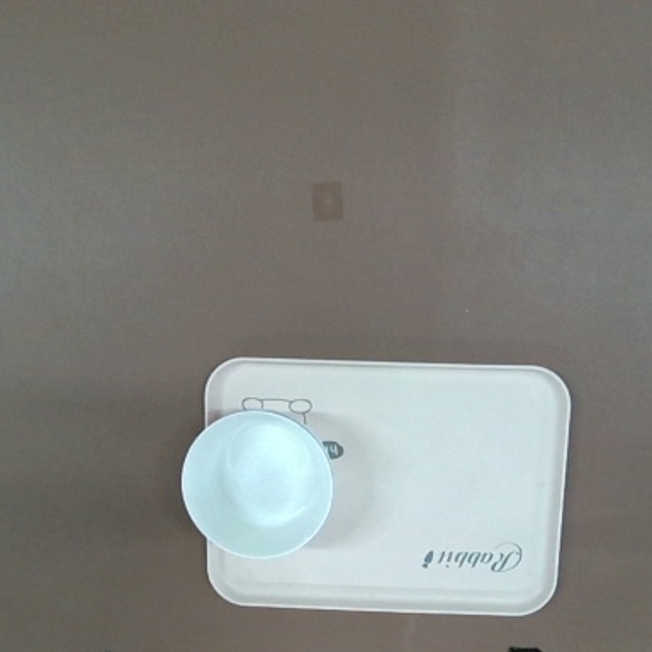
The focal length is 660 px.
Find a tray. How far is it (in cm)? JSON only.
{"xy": [447, 455], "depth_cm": 56.3}
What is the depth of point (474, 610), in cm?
58.4
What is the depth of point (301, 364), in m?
0.555
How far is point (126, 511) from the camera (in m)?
0.583
